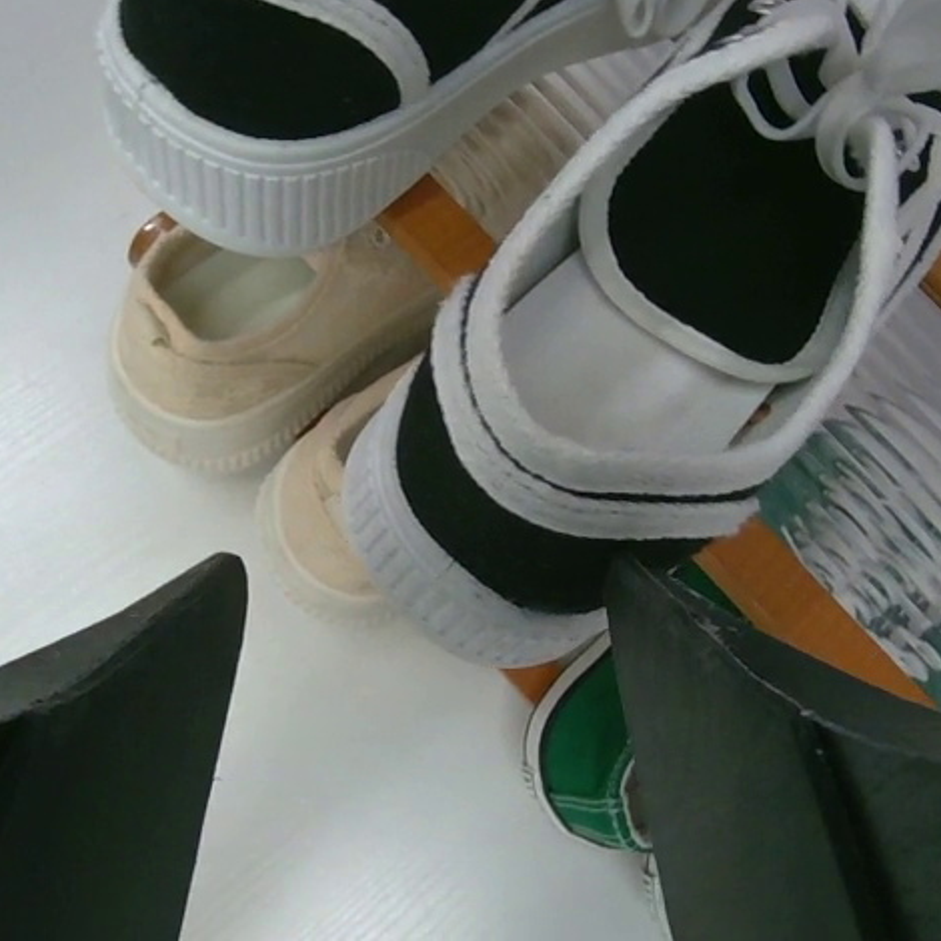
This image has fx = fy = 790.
Centering the tool tip on the black sneaker seen at [277, 109] calls for a sideways translation of 1.3 inches left.
The fingertips would come level with the black sneaker seen at [277, 109] after a forward move of 3.5 inches.
